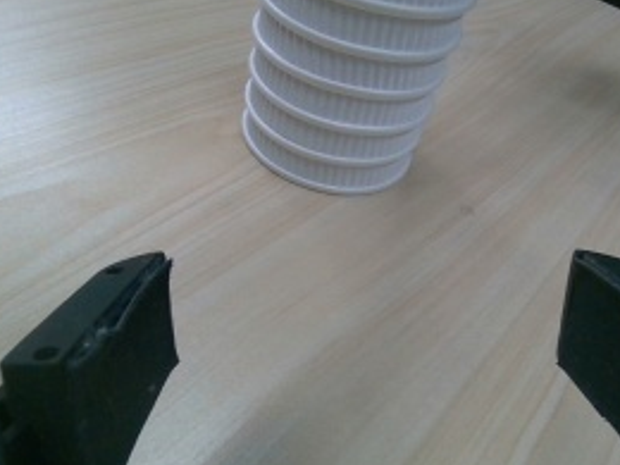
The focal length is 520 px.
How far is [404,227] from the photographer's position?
8.27 inches

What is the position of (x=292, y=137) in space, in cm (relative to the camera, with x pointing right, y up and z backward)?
(-0.7, 3.7, -20.2)

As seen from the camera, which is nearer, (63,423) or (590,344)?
(63,423)

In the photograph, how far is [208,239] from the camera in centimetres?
18.5

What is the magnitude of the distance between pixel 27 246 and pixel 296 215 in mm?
94

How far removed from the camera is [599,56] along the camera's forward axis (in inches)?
15.22

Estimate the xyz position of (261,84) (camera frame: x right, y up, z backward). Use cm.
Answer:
(-1.9, 5.7, -20.2)

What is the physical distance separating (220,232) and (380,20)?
3.54 inches

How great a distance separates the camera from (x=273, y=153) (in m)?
0.21

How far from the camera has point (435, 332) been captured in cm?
17.5

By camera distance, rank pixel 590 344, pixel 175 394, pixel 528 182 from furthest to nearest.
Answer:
pixel 528 182 → pixel 175 394 → pixel 590 344

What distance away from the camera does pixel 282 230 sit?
0.20m

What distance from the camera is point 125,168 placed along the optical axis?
0.20 m

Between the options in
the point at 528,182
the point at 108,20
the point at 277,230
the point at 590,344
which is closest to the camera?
the point at 590,344

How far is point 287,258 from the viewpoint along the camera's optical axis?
18.6 centimetres

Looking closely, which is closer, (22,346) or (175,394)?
(22,346)

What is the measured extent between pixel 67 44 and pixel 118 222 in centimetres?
12.6

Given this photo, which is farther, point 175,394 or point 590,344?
point 175,394

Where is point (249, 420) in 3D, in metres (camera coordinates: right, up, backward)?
(-0.017, -0.052, -0.142)

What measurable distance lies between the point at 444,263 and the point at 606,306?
0.12 meters

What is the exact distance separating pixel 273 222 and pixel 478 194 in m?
0.10

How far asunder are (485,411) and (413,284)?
0.05 meters

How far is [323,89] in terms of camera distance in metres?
0.18
